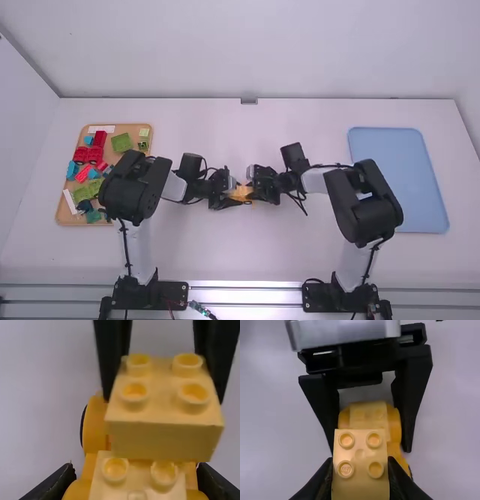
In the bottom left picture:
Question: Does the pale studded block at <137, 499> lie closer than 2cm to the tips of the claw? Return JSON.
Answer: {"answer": false}

